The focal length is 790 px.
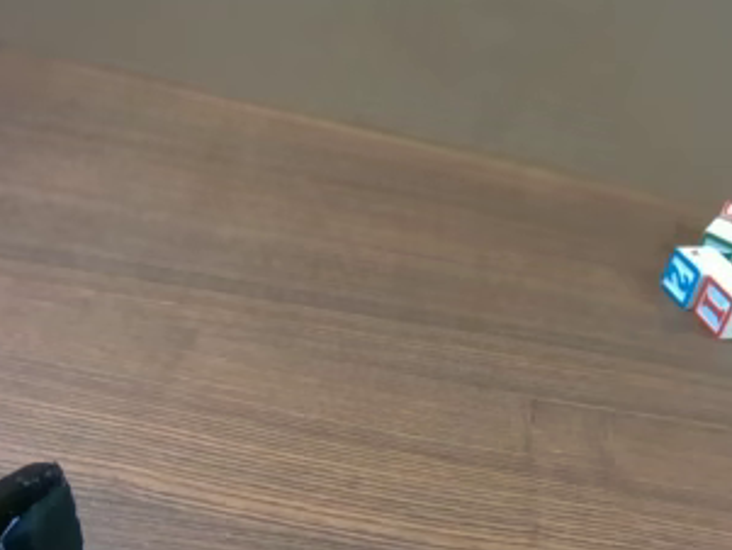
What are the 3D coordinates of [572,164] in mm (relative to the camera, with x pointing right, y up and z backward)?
(166, 89, -617)

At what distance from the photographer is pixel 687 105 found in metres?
0.579

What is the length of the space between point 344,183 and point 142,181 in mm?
126

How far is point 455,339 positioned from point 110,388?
166 millimetres

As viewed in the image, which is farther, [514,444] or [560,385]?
[560,385]

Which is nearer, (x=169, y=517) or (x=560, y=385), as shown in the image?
(x=169, y=517)

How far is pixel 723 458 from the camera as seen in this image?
367 mm

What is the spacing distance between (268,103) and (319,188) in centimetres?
13.3

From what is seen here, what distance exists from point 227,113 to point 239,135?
0.038 metres

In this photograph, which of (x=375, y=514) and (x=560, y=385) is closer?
(x=375, y=514)

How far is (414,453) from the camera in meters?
0.342

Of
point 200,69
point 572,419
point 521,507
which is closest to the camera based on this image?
point 521,507

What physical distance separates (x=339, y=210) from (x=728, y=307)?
0.801ft

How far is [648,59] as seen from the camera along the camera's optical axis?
22.19 inches

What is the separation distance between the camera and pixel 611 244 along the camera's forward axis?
0.526 metres

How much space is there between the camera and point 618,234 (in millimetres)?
542

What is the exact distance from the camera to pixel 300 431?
1.126 ft

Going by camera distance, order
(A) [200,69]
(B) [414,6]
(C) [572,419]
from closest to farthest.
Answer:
1. (C) [572,419]
2. (B) [414,6]
3. (A) [200,69]

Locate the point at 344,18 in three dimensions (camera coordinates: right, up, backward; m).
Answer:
(-0.016, 0.190, -0.581)

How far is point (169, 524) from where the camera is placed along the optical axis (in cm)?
29.6

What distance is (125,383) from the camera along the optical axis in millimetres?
351

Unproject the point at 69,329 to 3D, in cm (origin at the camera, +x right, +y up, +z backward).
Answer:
(-13.1, -2.4, -37.3)

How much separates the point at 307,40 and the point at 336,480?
0.374 m
